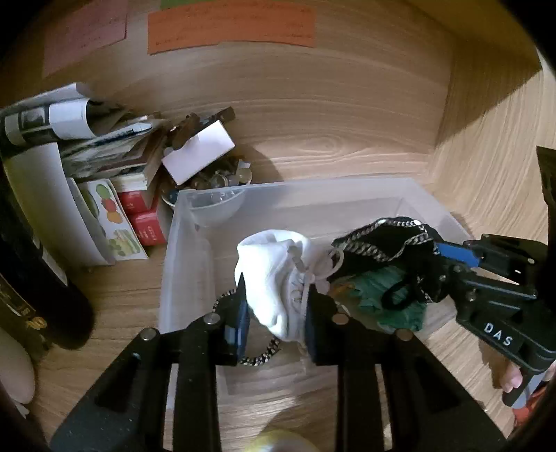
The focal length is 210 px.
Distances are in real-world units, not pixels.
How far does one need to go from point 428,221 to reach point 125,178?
1.004 feet

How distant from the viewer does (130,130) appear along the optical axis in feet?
0.43

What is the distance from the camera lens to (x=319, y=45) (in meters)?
0.20

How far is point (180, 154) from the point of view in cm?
18.6

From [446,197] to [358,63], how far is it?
30.9cm

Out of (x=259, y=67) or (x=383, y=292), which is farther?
(x=259, y=67)

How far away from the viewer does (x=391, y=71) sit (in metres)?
0.24

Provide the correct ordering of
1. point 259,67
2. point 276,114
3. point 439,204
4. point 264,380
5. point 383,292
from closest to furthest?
point 264,380
point 383,292
point 439,204
point 259,67
point 276,114

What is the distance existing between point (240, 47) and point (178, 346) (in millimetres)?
282

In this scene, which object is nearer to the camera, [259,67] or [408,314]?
[408,314]

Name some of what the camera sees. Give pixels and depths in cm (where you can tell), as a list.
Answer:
- small white carton (197, 153): 19.1 cm
- green cloth (405, 316): 13.4 cm
- clear plastic box (312, 189)
- drawstring pouch (278, 282): 9.1 cm

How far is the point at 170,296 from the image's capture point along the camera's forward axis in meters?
0.10

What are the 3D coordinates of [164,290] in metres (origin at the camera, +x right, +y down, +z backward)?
(-0.060, 0.036, -0.098)

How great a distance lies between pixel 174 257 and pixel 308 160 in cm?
25.5

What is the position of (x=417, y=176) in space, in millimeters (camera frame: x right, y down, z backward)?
(305, -102, -384)

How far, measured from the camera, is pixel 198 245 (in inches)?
7.25

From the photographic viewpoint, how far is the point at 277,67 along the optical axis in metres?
0.21

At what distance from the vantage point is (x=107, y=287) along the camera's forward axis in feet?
0.56
